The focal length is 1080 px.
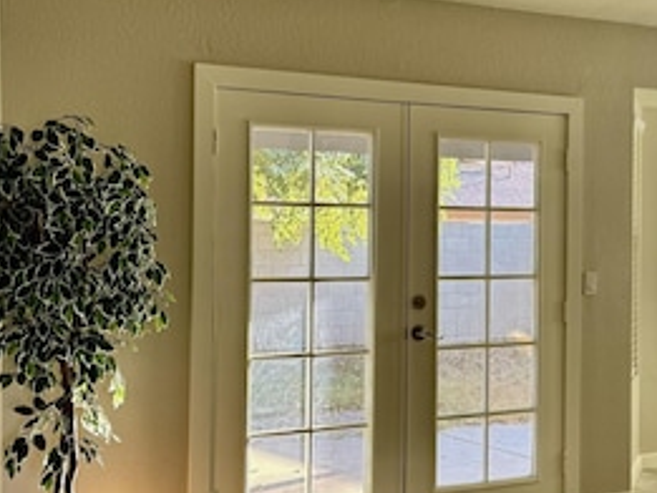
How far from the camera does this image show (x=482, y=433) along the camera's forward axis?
5.00m

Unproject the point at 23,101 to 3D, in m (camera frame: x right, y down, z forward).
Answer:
(-1.12, -0.54, 4.20)

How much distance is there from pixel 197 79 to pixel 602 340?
2.38m

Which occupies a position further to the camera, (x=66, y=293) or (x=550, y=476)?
(x=550, y=476)

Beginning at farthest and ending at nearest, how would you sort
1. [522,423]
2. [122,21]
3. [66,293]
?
[522,423] → [122,21] → [66,293]

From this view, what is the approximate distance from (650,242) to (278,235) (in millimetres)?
2771

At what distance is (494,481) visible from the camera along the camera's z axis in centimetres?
504

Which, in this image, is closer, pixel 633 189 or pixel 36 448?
pixel 36 448

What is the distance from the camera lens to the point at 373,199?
4.72m

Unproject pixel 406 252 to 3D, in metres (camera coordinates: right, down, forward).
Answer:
(0.35, 0.03, 4.79)

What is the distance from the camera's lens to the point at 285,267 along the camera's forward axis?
4.56m

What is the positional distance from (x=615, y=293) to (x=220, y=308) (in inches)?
81.8

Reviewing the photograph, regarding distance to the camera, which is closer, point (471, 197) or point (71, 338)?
point (71, 338)

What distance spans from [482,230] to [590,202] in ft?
2.17

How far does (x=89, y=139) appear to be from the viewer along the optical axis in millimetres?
3809

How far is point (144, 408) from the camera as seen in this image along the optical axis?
4.36 meters

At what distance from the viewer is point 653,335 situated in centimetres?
633

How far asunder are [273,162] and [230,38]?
527 millimetres

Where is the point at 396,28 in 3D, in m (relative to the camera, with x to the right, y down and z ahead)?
(0.31, -0.96, 4.79)

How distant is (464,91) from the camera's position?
16.1 ft

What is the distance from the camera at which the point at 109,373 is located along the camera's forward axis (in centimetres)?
399

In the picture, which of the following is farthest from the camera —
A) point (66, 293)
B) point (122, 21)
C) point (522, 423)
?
point (522, 423)

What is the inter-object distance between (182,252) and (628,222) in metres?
2.29
